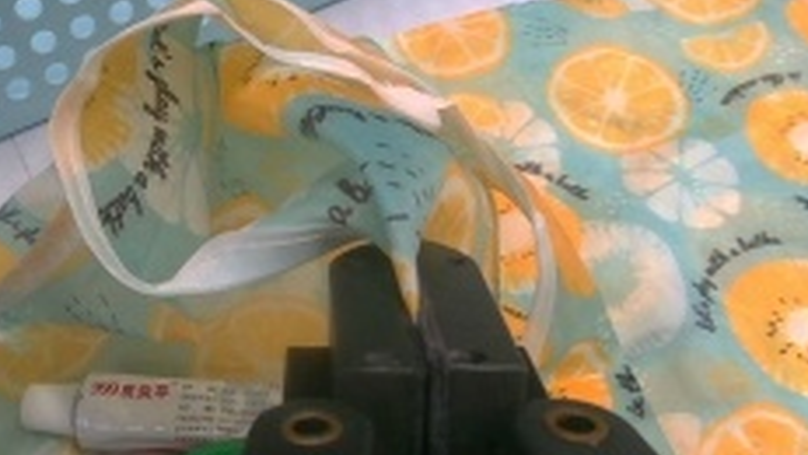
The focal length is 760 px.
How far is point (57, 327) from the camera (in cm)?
22.5
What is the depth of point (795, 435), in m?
0.217
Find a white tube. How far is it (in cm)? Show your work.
Position in the image: (148, 411)
Edge pixels: (150, 379), (150, 449)
Size in pixels = 449 - 379 = 70 px
True size ≈ 1.9 cm
Depth = focal length * true size / size in pixels = 760 * 1.9 / 70 = 20.6 cm
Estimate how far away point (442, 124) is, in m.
0.120
